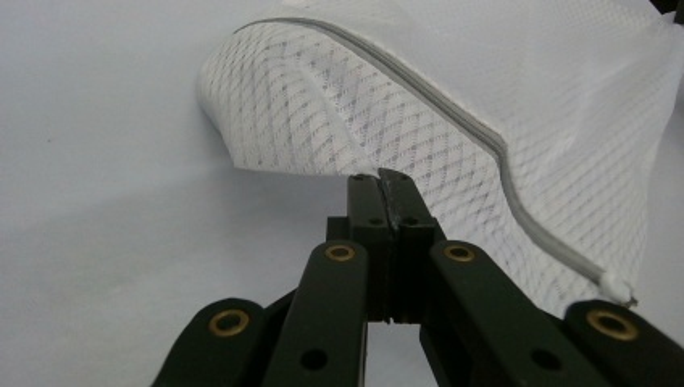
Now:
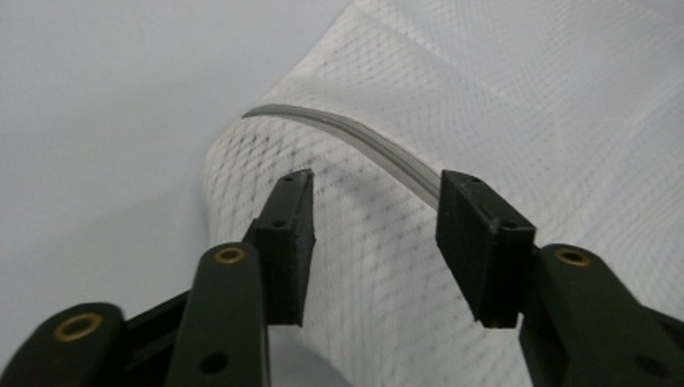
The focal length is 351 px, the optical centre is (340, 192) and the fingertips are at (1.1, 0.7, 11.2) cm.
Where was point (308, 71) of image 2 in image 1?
[295, 5]
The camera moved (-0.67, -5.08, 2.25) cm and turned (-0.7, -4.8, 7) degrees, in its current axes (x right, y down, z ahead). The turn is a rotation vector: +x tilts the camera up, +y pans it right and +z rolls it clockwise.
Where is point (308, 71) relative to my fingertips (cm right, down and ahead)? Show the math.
In image 1: (295, 5)
Lens distortion: small
With the camera's turn undone = (295, 5) rotated by (0.7, 4.8, -7) degrees = (302, 6)
Shift in y = 6 - 71 = -65 px
Pixels from centre = 6 - 192 = -186 px
Depth = (focal length · move down - pixels from centre · move ahead) / shift = (351 · (-5.08) - (-186) · 2.25) / (-65) = (-1783.08 - (-418.5)) / (-65) = -1364.58 / (-65) = 21.0 cm
Right of the camera = (x - centre x) · depth / focal length = (308 - 340) · 21.0 / 351 = -1.9 cm
Down from the camera = (y - centre y) · depth / focal length = (71 - 192) · 21.0 / 351 = -7.2 cm
From the fingertips = (right, down, depth) - fingertips = (-1.9, -7.2, 21.0) - (1.1, 0.7, 11.2) = (-3.0, -7.9, 9.8) cm
Between the fingers? no
